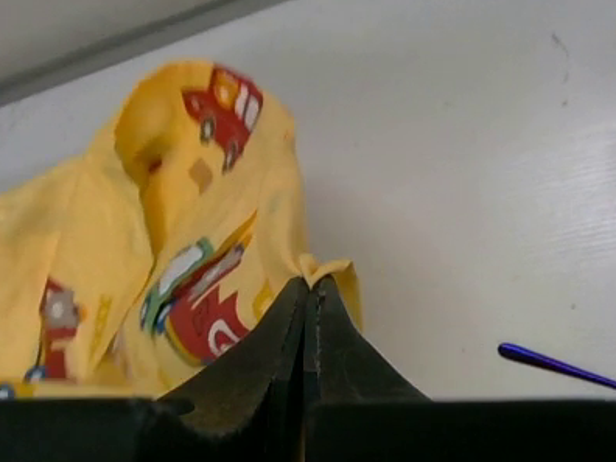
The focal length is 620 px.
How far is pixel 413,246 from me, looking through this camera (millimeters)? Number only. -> 497
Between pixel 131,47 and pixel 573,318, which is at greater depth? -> pixel 131,47
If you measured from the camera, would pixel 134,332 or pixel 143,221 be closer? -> pixel 134,332
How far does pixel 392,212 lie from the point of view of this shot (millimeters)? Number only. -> 510
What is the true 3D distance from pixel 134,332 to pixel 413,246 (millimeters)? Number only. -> 240
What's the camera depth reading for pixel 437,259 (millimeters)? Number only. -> 486
